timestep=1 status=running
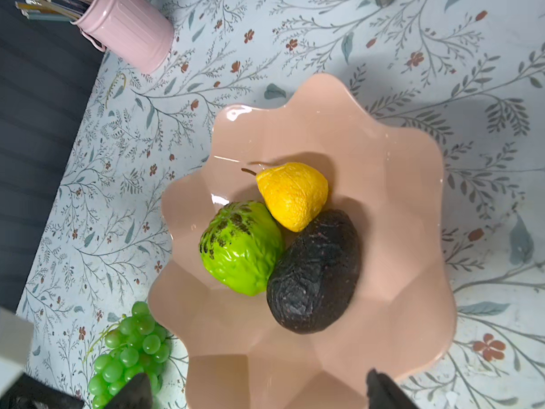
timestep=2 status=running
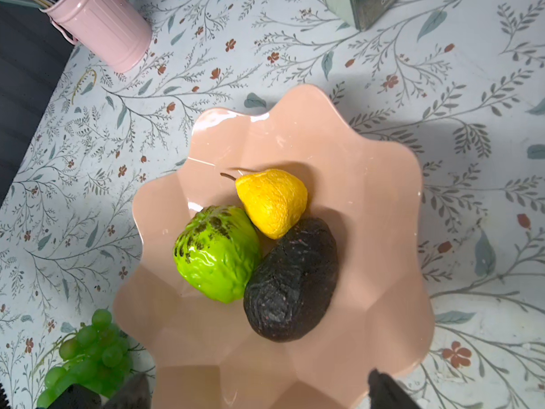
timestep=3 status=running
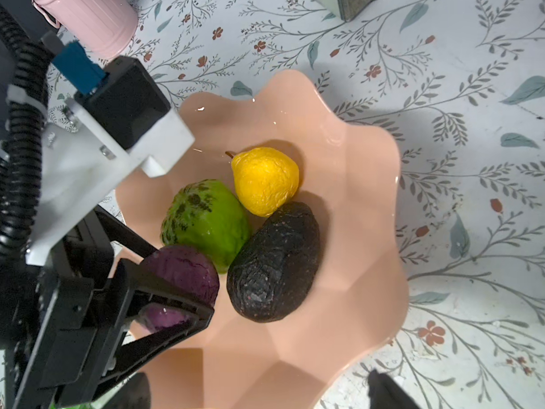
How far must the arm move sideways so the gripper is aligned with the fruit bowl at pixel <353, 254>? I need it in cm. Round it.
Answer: right 7
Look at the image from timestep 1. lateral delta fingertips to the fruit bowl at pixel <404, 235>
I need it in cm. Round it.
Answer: right 10
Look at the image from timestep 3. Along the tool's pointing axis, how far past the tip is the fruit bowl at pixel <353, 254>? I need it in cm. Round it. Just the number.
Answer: 12
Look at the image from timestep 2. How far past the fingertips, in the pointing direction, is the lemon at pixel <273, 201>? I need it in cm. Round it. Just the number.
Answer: 15
